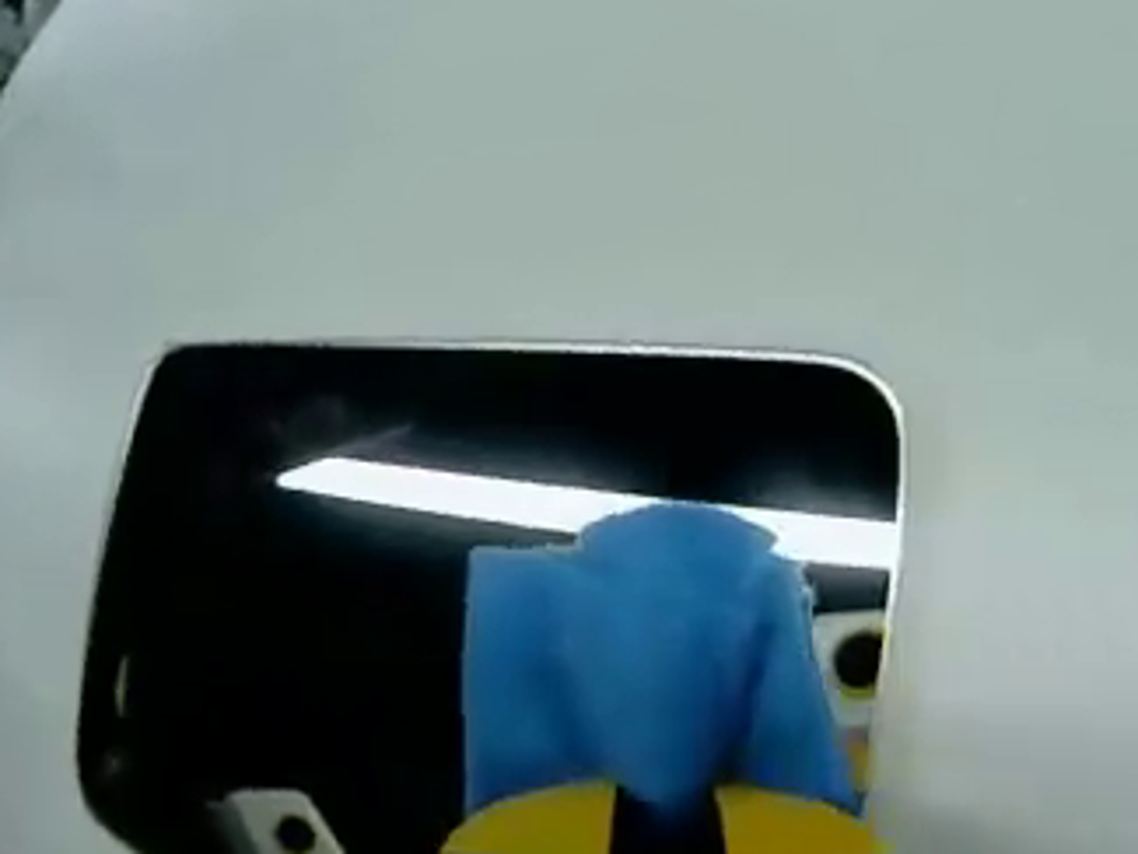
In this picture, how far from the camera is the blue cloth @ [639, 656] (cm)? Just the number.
10.9
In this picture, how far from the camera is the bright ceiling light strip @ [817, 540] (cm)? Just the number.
13.3
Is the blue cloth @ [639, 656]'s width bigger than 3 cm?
yes
